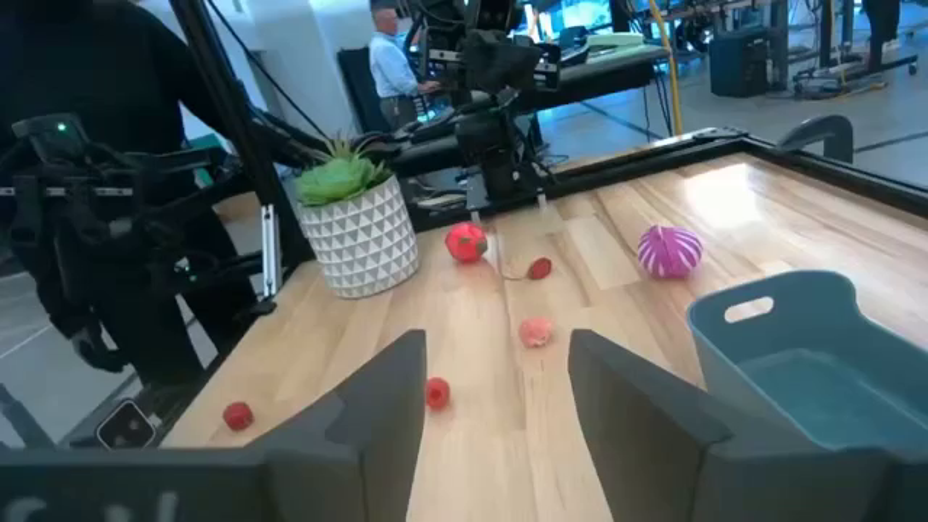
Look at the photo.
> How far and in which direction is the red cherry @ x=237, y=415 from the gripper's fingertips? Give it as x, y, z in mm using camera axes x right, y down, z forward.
(-207, 114, 303)
